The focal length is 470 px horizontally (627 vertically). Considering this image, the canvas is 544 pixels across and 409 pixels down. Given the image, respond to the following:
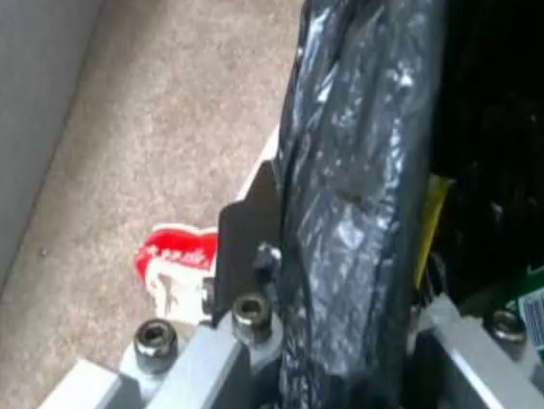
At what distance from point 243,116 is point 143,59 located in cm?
17.8

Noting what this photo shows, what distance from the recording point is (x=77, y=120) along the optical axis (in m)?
0.587

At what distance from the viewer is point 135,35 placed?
2.149 feet

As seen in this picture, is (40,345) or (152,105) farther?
(152,105)

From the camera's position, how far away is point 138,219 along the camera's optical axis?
48.7 centimetres

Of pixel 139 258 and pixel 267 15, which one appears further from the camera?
pixel 267 15

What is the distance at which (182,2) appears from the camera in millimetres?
667

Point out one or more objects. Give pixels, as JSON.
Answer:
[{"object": "packet", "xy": [178, 269]}]

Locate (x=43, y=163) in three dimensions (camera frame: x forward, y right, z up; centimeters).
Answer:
(55.6, -28.5, 3.9)

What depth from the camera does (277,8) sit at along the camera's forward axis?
24.65 inches

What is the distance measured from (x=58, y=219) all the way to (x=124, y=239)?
3.58 inches

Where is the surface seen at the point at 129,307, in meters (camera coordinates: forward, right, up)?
(0.439, -0.138, -0.074)

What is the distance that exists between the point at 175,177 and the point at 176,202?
28 millimetres

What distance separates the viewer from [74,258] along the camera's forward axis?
47.6 cm

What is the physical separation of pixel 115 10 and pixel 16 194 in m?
0.291

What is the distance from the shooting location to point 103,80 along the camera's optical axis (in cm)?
61.9

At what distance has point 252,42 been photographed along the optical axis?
23.57 inches
